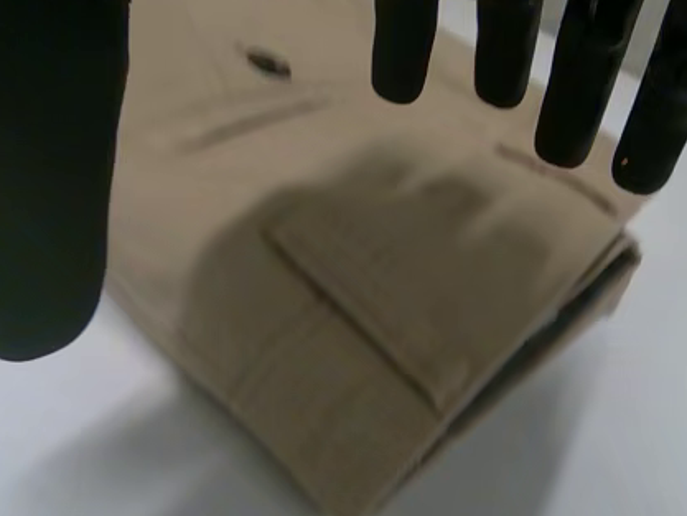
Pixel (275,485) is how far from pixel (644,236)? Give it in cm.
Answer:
approx 23.6 cm
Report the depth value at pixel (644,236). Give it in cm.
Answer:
That's 30.5 cm.
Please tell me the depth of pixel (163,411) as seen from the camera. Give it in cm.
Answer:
The depth is 15.2 cm.
